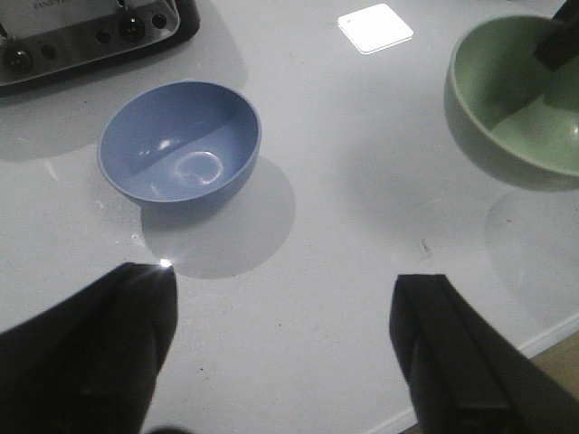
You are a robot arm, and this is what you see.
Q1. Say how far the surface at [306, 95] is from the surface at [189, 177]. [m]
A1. 0.153 m

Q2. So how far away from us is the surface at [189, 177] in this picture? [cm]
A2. 41.3 cm

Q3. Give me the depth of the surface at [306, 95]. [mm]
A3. 470 mm

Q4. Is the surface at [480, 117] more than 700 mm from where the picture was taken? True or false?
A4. False

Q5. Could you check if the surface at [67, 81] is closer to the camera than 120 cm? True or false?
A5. True

